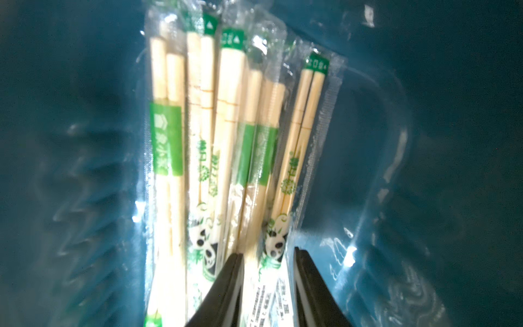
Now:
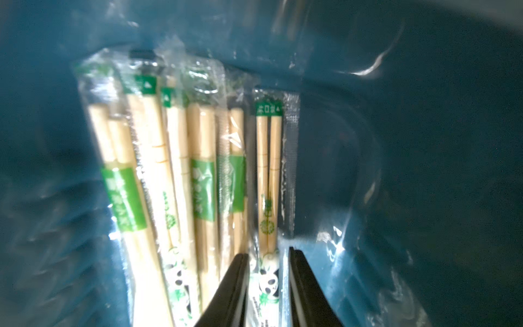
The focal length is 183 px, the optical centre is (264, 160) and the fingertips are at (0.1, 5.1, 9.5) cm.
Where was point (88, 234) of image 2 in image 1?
[112, 188]
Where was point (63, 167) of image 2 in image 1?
[92, 107]
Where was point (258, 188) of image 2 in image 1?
[288, 145]
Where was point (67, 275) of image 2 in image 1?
[84, 230]
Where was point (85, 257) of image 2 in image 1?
[106, 213]
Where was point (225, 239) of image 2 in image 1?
[246, 210]
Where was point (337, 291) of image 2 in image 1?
[348, 284]
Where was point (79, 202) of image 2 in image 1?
[105, 151]
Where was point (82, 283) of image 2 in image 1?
[100, 239]
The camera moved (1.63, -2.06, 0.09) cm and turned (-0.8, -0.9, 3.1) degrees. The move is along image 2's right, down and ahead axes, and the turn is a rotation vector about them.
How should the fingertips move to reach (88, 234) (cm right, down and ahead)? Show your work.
Same point in image 1: (112, 188)
Lens distortion: small
Without the rotation = (112, 188) rotated by (0.8, 0.9, -3.1) degrees = (119, 193)
Shift in y = 193 − 234 = -41 px
Pixels from centre = 193 − 160 = 33 px
Depth = (focal length × move down − pixels from centre × move ahead) ÷ shift = (183 × (-2.06) − 33 × 0.09) ÷ (-41) = (-376.98 − 2.97) ÷ (-41) = -379.95 ÷ (-41) = 9.3 cm
Right of the camera ≈ -9.0 cm
Down from the camera ≈ 3.5 cm
Offset = (right, down, depth) − fingertips = (-9.0, 3.5, 9.3) − (0.1, 5.1, 9.5) = (-9.1, -1.6, -0.2) cm
Is that point where the fingertips would close? no
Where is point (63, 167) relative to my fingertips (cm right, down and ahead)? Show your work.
Same point in image 1: (92, 107)
Lens distortion: small
Without the rotation = (92, 107) rotated by (0.8, 0.9, -3.1) degrees = (94, 114)
Shift in y = 114 − 167 = -53 px
Pixels from centre = 114 − 160 = -46 px
Depth = (focal length × move down − pixels from centre × move ahead) ÷ shift = (183 × (-2.06) − (-46) × 0.09) ÷ (-53) = (-376.98 − (-4.14)) ÷ (-53) = -372.84 ÷ (-53) = 7.0 cm
Right of the camera = (x − centre x) × depth ÷ focal length = (63 − 264) × 7.0 ÷ 183 = -7.7 cm
Down from the camera = (y − centre y) × depth ÷ focal length = (167 − 160) × 7.0 ÷ 183 = 0.3 cm
Offset = (right, down, depth) − fingertips = (-7.7, 0.3, 7.0) − (0.1, 5.1, 9.5) = (-7.8, -4.8, -2.5) cm
Is that point where the fingertips would close? no
